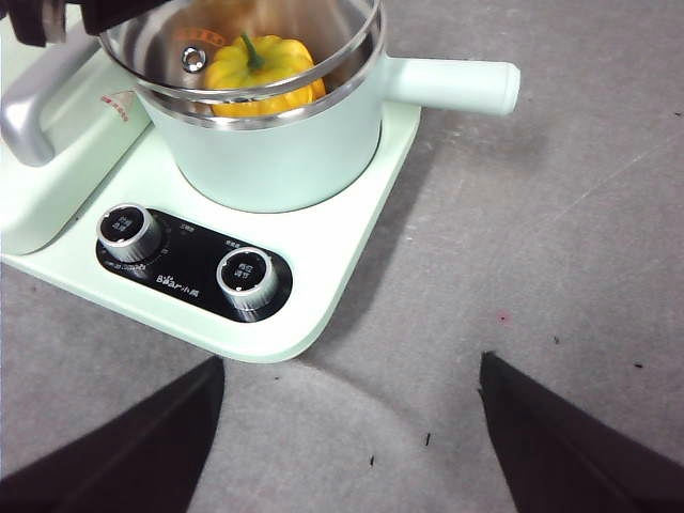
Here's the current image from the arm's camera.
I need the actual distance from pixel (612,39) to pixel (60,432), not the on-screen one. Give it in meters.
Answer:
0.58 meters
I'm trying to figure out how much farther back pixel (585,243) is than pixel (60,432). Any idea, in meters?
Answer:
0.06 meters
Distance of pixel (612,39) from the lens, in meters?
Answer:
0.48 meters
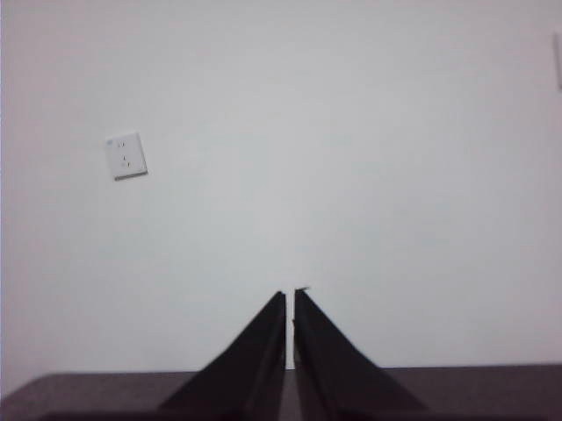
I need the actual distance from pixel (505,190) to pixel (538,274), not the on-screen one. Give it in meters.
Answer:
0.16 meters
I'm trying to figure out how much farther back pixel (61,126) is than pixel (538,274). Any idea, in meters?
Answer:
0.18 meters
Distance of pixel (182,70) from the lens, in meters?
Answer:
0.84 meters
